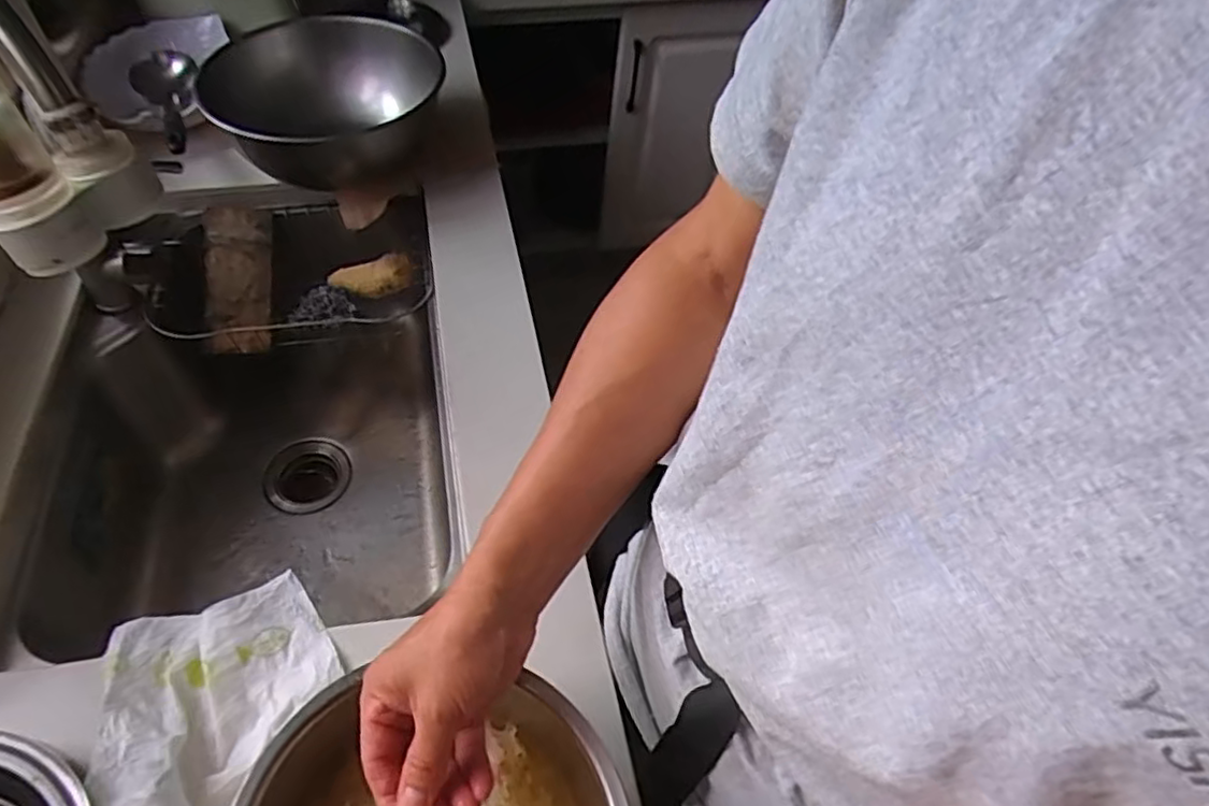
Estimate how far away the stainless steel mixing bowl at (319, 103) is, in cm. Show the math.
Opposite edges: (193, 86), (442, 86)
True size: about 32.3 cm
Size in pixels = 442 - 193 = 249 px
Focal length: about 690 px
Depth = focal length * true size / size in pixels = 690 * 32.3 / 249 = 89.5 cm
